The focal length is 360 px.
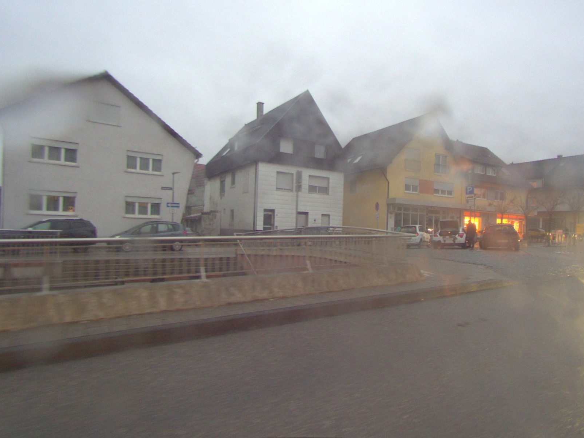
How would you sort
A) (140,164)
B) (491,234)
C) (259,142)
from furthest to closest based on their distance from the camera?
(259,142)
(140,164)
(491,234)

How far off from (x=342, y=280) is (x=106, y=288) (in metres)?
9.20

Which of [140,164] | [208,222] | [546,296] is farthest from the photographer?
[208,222]

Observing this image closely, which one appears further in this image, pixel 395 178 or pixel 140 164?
pixel 395 178

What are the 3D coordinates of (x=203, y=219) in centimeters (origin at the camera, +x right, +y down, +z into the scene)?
(-866, 8, 3558)

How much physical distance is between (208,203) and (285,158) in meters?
13.2

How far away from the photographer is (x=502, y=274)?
8953mm

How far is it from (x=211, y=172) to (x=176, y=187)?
1440 cm

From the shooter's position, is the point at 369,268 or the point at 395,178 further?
the point at 395,178

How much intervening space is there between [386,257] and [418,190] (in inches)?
1182

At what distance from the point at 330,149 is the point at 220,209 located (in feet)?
40.3

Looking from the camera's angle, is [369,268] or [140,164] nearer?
[369,268]

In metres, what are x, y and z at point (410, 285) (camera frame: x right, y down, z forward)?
(2.40, 1.30, 7.18)

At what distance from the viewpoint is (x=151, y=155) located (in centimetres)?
2417

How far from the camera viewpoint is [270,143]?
2937cm

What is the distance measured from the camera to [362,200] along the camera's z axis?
120 feet

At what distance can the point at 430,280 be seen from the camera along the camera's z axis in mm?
7635

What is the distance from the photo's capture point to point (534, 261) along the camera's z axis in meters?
11.5

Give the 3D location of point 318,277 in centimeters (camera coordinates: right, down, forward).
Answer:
(50, 104, 662)

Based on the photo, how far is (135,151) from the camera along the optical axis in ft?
76.7

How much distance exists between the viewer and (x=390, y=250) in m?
8.42

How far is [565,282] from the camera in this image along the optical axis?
8610 mm

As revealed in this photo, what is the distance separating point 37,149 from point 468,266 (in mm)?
22581
